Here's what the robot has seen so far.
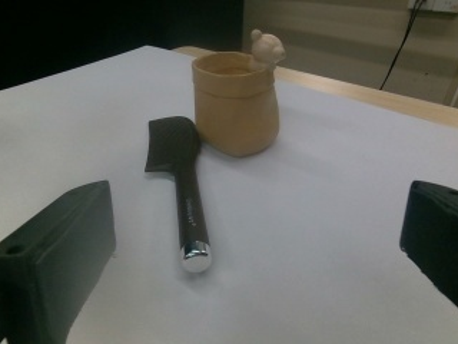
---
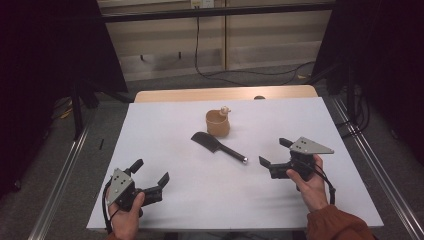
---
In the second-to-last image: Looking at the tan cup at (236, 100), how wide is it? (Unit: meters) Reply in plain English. Width-wise, the tan cup at (236, 100) comes in at 0.076 metres.
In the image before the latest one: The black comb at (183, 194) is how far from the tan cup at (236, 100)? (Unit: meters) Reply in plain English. The real-world distance between the tan cup at (236, 100) and the black comb at (183, 194) is approximately 0.092 metres.
